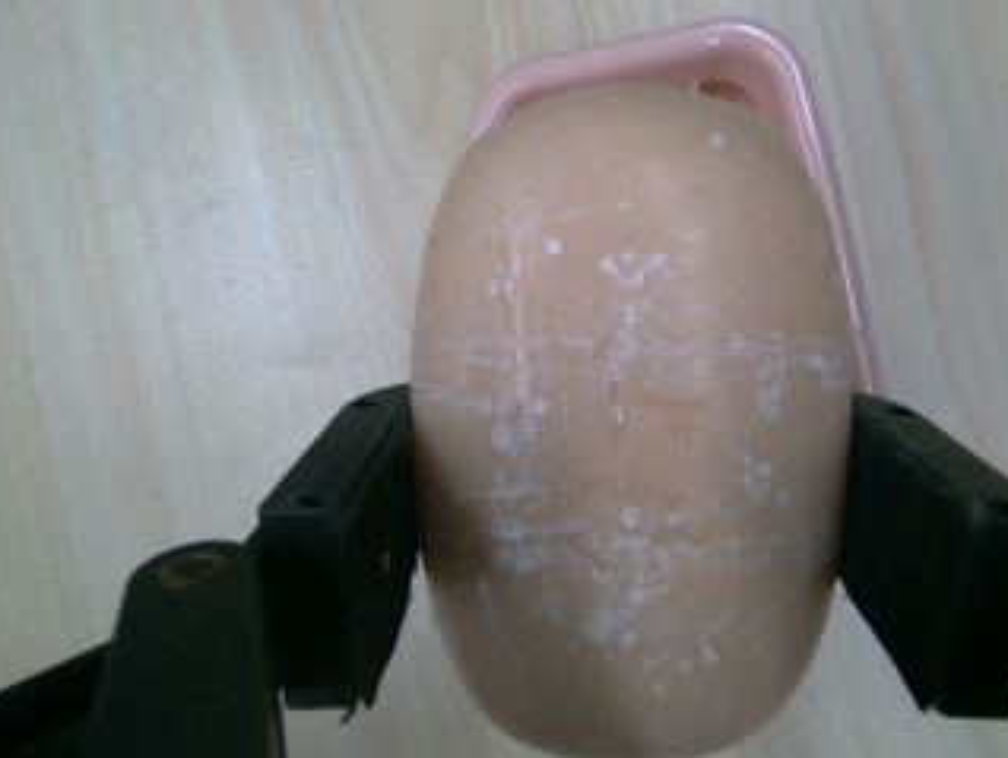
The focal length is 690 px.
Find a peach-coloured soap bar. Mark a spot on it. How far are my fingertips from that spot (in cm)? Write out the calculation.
Where the fingertips would meet: pixel (608, 420), depth: about 11.2 cm
Peach-coloured soap bar: pixel (635, 420), depth: about 7.4 cm
Ahead = object depth - fingertip depth = 7.4 - 11.2 = -3.8 cm
Right of the fingertips: about 0.0 cm
Down from the fingertips: about -0.2 cm
Total distance = sqrt(ahead^2 + right^2 + down^2) = sqrt((-3.8)^2 + 0.0^2 + (-0.2)^2) = 3.8 cm
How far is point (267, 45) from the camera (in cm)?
20.2
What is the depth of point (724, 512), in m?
0.075
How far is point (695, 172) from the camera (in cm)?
7.7
